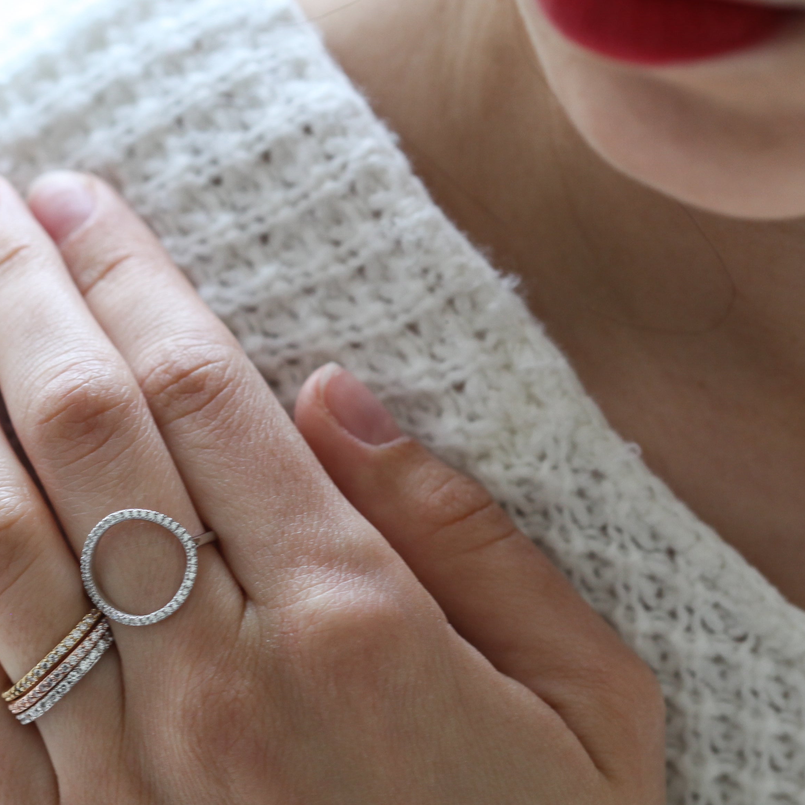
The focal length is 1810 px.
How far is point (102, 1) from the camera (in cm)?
30.6
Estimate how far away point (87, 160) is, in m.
0.306
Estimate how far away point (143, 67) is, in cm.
30.3
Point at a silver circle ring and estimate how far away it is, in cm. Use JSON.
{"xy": [185, 579], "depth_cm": 27.3}
